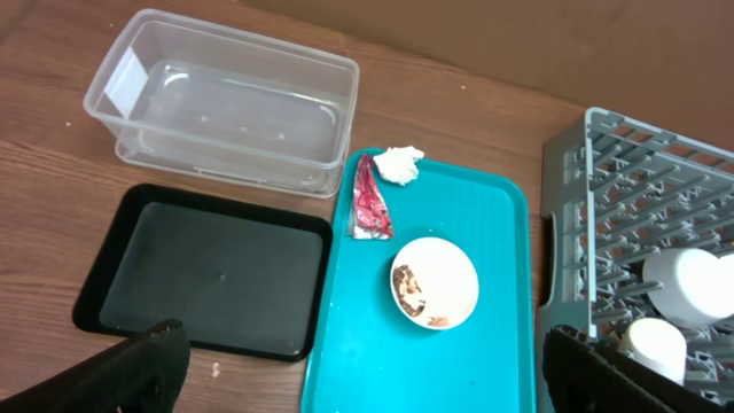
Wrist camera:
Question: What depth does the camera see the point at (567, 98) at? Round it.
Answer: 0.73 m

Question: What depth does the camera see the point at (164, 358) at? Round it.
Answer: 0.08 m

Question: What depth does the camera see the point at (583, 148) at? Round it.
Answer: 0.57 m

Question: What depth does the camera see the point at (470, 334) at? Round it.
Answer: 0.52 m

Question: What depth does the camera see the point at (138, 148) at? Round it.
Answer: 0.51 m

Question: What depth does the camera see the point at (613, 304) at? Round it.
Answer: 0.56 m

